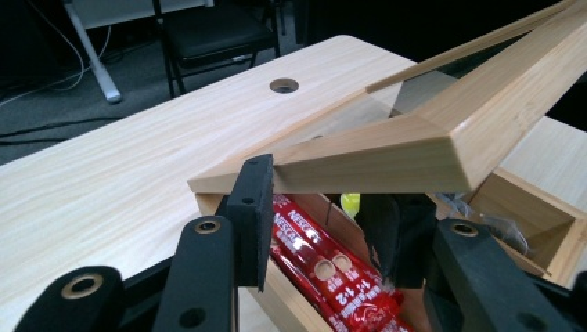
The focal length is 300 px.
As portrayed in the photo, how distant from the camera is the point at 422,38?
942mm

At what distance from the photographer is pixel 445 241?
67 mm

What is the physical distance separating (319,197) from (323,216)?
0.066 ft

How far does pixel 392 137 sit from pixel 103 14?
2.04m

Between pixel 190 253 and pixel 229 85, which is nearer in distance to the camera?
pixel 190 253

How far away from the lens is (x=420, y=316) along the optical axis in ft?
0.69

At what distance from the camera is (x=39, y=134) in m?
1.39

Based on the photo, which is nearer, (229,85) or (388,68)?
(229,85)

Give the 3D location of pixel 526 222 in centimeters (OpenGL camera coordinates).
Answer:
(20.9, -5.1, -26.5)

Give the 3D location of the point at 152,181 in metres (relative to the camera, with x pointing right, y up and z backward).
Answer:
(-0.165, -0.020, -0.355)

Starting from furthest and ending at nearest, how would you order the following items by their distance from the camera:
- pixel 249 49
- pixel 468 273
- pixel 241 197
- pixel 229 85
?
1. pixel 249 49
2. pixel 229 85
3. pixel 241 197
4. pixel 468 273

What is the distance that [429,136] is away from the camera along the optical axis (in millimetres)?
65

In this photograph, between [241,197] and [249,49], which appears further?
[249,49]

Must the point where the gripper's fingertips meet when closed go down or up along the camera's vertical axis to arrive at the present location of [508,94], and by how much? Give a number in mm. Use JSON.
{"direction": "up", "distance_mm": 24}

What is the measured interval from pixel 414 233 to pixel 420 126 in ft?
0.09

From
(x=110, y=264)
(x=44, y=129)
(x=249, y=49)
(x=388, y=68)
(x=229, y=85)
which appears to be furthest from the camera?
(x=44, y=129)

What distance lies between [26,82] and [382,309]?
2.22m

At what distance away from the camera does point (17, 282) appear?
26.8cm

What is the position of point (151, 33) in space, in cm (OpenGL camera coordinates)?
(-102.3, 95.9, -216.8)

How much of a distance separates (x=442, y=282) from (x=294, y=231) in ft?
0.58

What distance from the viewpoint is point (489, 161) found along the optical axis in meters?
0.07

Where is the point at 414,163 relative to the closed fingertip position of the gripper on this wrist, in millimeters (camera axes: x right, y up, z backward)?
(18, 7, 43)

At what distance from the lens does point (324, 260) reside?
22.3 cm

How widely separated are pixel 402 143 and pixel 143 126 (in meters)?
0.43

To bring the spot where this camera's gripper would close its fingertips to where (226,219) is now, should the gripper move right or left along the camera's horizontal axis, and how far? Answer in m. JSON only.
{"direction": "left", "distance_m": 0.027}

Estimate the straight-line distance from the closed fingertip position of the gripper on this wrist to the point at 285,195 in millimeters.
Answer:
176

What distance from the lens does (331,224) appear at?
0.25 m
